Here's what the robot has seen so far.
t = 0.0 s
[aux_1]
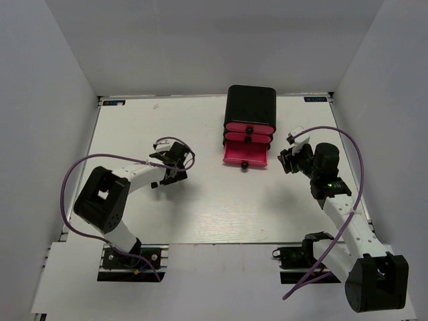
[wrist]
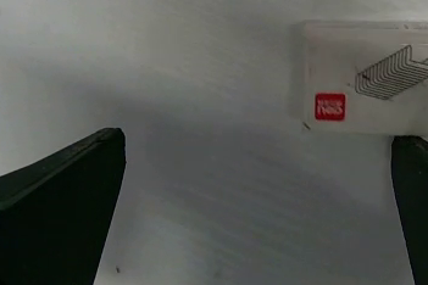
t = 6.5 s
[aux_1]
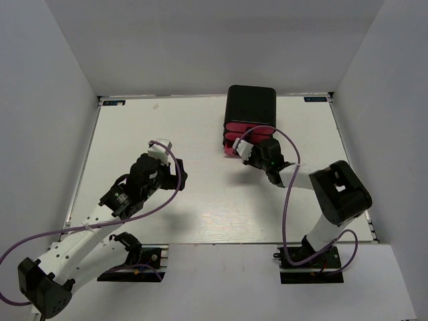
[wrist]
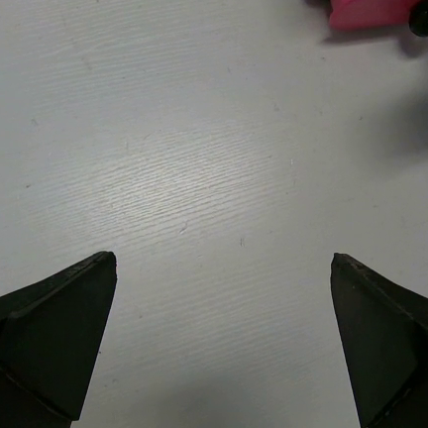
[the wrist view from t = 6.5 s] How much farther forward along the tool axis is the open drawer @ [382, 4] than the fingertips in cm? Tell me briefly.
26.6 centimeters forward.
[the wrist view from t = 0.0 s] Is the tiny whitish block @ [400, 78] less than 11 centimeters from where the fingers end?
yes
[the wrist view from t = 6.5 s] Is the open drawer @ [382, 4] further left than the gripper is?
no
